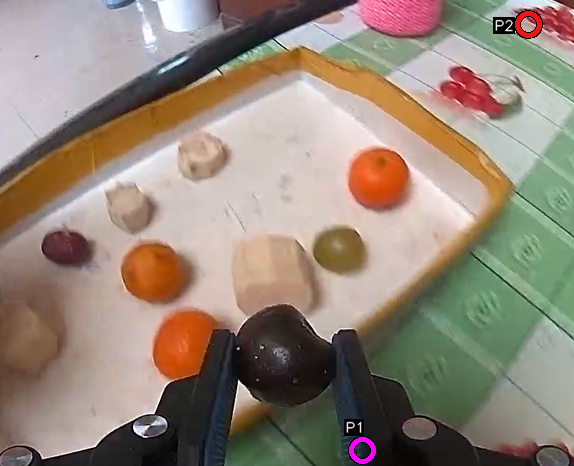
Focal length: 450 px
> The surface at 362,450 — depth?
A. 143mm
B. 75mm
B. 75mm
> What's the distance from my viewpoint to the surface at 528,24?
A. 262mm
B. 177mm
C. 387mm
C. 387mm
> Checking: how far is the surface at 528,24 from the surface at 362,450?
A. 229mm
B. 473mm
B. 473mm
